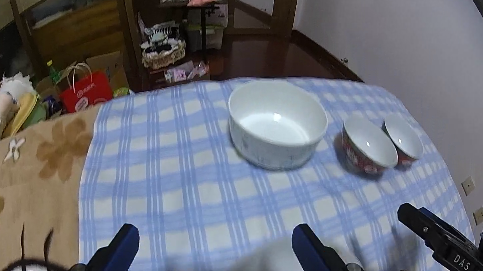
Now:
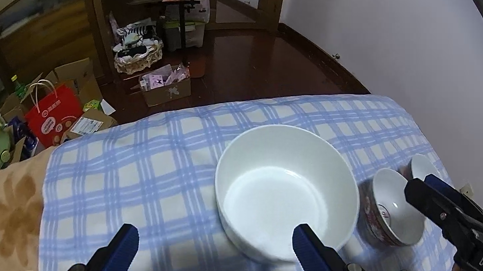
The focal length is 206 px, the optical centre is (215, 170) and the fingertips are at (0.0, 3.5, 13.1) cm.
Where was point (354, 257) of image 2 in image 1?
[335, 178]
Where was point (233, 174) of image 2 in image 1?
[241, 115]
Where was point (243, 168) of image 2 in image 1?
[248, 111]
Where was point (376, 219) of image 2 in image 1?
[350, 147]
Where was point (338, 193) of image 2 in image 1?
[319, 131]
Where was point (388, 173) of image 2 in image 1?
[362, 120]
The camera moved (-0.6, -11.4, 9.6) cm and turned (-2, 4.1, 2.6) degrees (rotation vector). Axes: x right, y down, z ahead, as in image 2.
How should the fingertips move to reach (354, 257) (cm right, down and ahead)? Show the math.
In image 1: (335, 178)
Lens distortion: too large to triangulate
Estimated depth ≈ 19.4 cm
Right of the camera ≈ 17.1 cm
Down from the camera ≈ 10.7 cm
From the fingertips = (right, down, depth) − fingertips = (17.1, 10.7, 19.4) − (0.0, 3.5, 13.1) = (17.1, 7.2, 6.3) cm
If I closed now, would that point be between the fingertips? no
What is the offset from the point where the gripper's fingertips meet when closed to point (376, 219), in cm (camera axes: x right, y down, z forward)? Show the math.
In image 1: (350, 147)
Lens distortion: too large to triangulate
Estimated depth ≈ 17.8 cm
Right of the camera ≈ 18.4 cm
Down from the camera ≈ 5.7 cm
From the fingertips = (right, down, depth) − fingertips = (18.4, 5.7, 17.8) − (0.0, 3.5, 13.1) = (18.4, 2.2, 4.7) cm
If I closed now, would that point be between the fingertips? no
